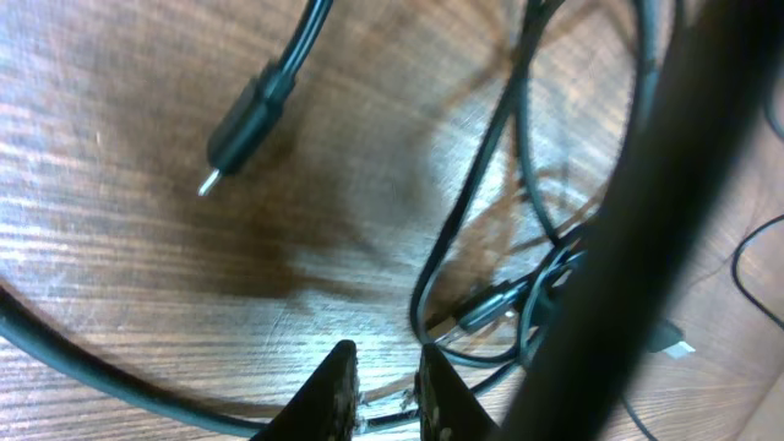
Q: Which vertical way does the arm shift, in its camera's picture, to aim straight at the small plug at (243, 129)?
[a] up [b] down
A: a
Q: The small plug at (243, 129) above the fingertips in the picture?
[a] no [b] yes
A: b
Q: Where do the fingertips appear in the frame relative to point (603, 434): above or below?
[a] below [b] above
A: b
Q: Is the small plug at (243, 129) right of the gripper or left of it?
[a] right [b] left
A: b
